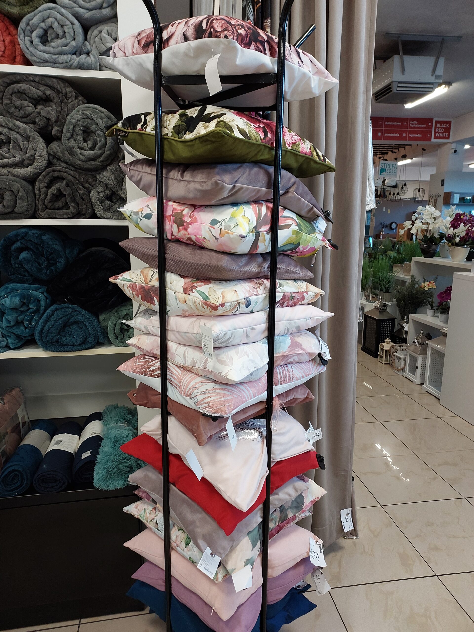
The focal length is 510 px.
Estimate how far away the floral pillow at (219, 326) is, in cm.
141.3
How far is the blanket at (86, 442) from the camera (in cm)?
186.8
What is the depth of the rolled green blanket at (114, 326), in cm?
175.0
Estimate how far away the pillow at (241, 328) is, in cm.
141.3
